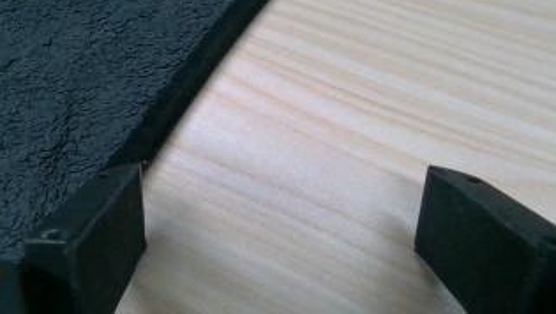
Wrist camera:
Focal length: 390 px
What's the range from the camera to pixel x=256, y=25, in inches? Roughly 6 in.
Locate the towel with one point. x=29, y=60
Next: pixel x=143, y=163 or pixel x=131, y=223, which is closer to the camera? The nearer one is pixel x=131, y=223.
